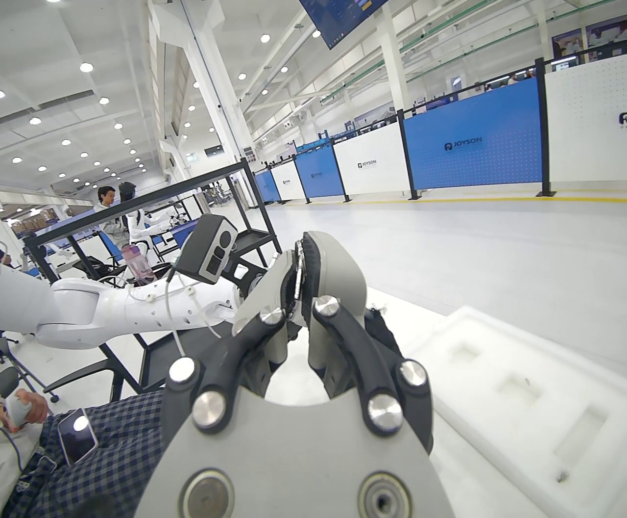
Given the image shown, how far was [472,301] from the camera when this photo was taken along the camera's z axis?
4.300 ft

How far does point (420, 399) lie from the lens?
0.201ft

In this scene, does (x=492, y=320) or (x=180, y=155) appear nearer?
(x=492, y=320)

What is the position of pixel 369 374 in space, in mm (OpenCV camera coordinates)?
(19, 35, 65)

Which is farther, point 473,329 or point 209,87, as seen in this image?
point 209,87

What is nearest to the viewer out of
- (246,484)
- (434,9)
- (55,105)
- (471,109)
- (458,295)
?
(246,484)

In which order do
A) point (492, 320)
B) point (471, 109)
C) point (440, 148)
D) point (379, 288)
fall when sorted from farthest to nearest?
point (440, 148), point (471, 109), point (379, 288), point (492, 320)

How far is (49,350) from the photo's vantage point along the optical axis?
98.94 inches

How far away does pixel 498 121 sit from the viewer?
7.766ft

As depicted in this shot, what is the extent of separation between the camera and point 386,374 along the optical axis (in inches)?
2.59

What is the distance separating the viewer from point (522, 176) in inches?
94.36

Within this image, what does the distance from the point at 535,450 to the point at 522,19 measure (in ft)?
16.948

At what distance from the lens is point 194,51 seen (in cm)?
338.1

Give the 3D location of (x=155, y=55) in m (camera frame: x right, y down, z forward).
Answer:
(-2.387, -3.214, 3.628)

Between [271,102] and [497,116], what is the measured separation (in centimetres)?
525.9

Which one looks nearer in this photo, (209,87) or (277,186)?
(209,87)

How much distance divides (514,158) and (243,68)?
5.410 m

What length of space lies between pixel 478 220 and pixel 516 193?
2.606 feet

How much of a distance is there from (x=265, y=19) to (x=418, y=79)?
9.715ft

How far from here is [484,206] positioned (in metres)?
2.441

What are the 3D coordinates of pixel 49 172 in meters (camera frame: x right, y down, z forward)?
(-5.822, -1.822, 5.083)

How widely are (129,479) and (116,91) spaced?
6.181 meters

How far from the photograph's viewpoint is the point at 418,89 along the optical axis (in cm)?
413.8
